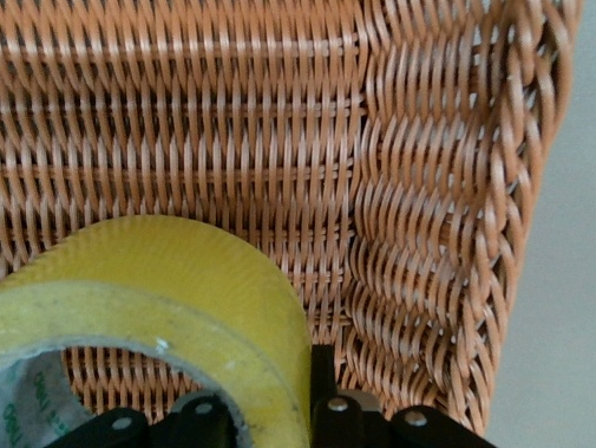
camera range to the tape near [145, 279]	4 in.
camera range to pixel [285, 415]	5 in.
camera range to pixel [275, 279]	6 in.
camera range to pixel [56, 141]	7 in.
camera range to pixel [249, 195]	7 in.
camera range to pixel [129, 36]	6 in.
